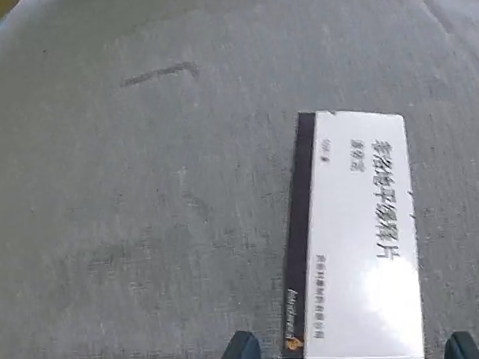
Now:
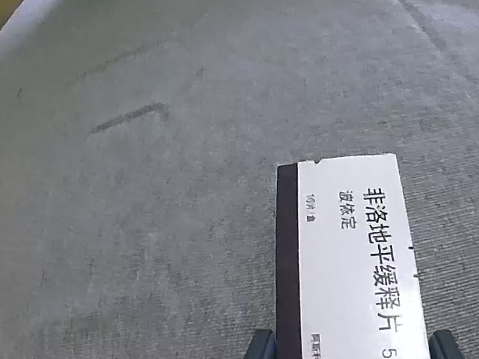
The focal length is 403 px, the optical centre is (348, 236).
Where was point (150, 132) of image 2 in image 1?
[179, 86]
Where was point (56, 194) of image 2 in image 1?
[84, 138]
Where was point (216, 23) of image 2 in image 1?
out of view
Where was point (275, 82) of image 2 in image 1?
[297, 49]
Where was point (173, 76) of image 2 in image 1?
[201, 39]
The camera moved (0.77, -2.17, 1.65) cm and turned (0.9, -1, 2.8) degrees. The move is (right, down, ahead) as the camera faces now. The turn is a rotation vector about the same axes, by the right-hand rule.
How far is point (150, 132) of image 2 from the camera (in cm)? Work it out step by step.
Match in image 1: (179, 86)
Lens distortion: too large to triangulate
Depth ~ 17.9 cm
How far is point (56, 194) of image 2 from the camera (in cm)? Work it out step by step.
Match in image 1: (84, 138)
Lens distortion: too large to triangulate
Depth ~ 16.4 cm
